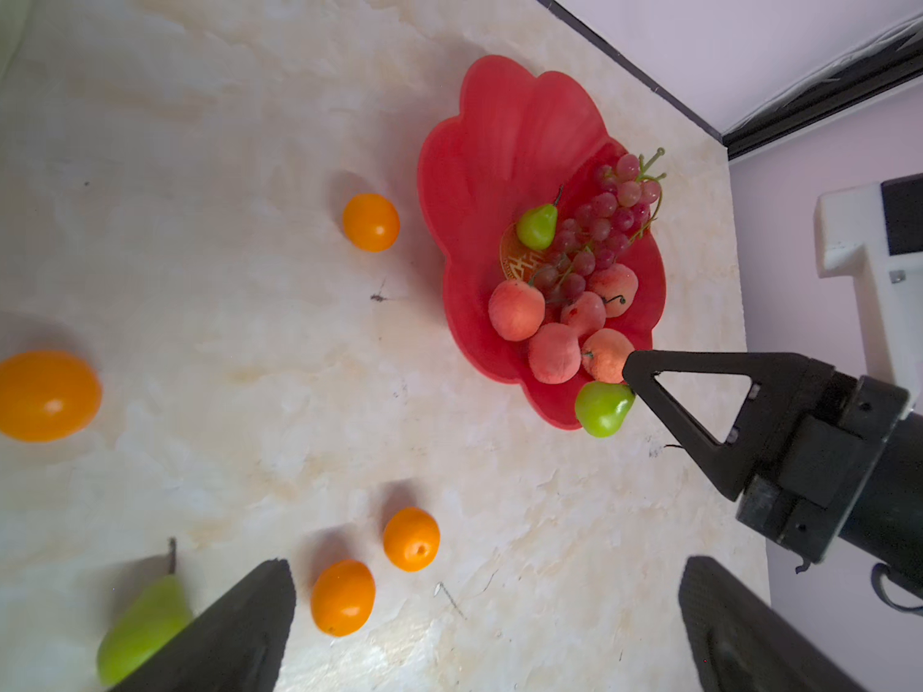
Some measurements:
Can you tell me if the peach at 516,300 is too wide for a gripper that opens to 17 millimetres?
yes
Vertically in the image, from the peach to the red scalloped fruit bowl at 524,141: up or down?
up
